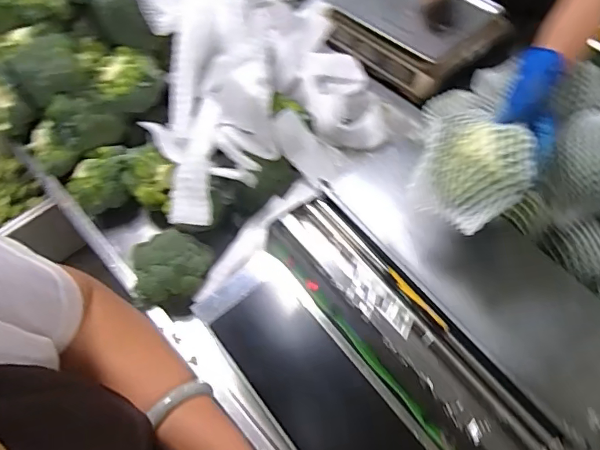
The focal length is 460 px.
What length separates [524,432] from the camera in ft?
1.644

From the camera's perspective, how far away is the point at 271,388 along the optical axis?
707 mm

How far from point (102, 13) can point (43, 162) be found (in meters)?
0.298

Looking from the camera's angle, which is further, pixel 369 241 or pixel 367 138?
pixel 367 138

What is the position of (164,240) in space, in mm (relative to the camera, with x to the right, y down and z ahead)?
(-212, 29, 789)

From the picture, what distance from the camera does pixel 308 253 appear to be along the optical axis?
26.28 inches

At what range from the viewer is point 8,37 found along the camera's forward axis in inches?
37.74

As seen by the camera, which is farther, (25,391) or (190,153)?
(190,153)

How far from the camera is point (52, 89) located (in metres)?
0.874

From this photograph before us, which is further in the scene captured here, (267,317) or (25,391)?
(267,317)

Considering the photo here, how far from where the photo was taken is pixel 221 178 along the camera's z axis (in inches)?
32.83

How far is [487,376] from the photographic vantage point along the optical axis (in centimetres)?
54.0

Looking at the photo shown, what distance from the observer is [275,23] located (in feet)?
3.641

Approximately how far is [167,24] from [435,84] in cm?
51.4

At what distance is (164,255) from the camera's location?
0.775m

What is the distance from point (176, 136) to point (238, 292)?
1.055 ft

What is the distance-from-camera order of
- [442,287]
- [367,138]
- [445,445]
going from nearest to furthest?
[445,445] → [442,287] → [367,138]

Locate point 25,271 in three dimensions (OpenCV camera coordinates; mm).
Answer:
(-192, 36, 359)

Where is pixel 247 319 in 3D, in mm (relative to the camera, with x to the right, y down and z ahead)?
(-73, 143, 696)

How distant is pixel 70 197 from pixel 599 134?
89.2 centimetres

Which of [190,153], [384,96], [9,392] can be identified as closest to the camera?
[9,392]

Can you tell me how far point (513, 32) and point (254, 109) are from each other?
59.6cm

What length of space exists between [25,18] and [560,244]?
3.307 ft
